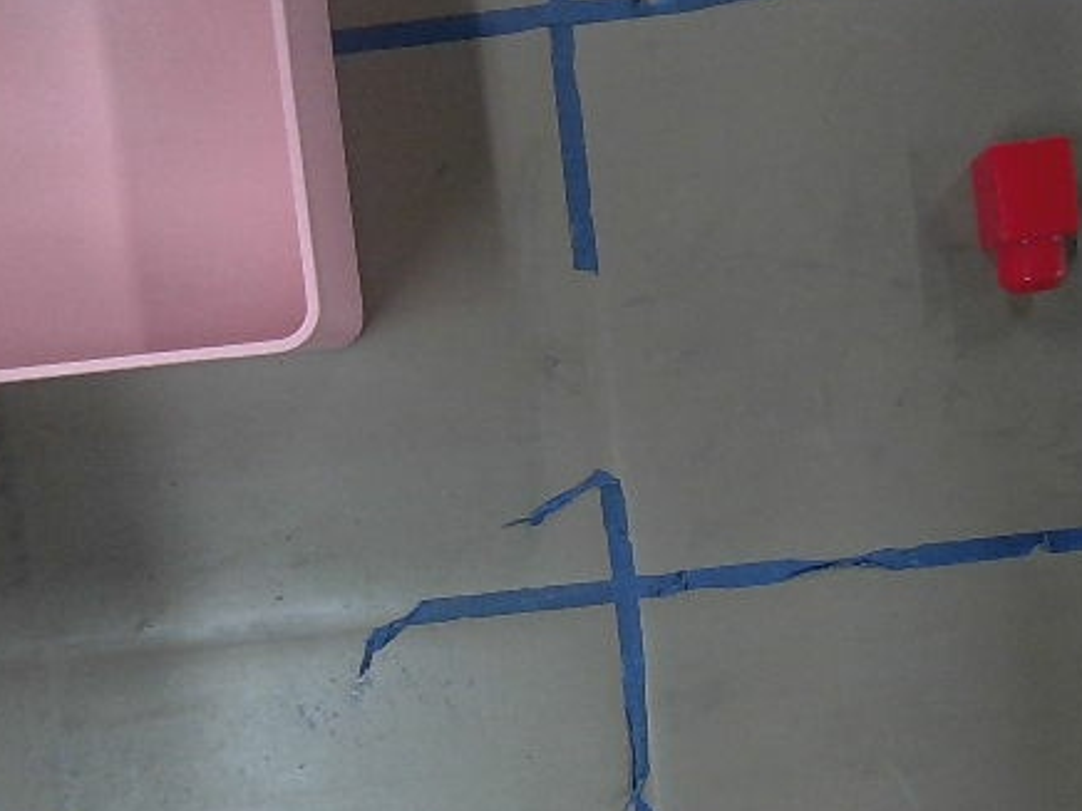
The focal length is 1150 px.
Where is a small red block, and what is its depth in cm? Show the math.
Location: (1028, 204)
Edge pixels: (1021, 143), (1037, 291)
Span in pixels = √((1037 − 1021)² + (291 − 143)²) = 149 px
Actual span ≈ 5.7 cm
Depth = focal length × actual span / span in pixels = 1150 × 5.7 / 149 = 44.0 cm
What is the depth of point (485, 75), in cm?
47.3
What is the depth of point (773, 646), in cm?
49.5
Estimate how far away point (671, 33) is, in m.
0.472
